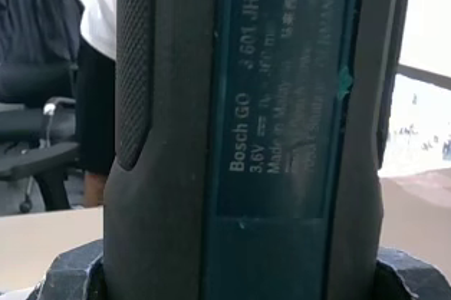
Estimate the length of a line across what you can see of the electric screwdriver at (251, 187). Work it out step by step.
Actual size ≈ 3.3 cm
Edges: (110, 181), (380, 193)
Size in the image = √((380 − 110)² + (193 − 181)²) = 270 px
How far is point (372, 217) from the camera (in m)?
0.069
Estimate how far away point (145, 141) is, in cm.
6.5
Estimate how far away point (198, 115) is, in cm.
6.1
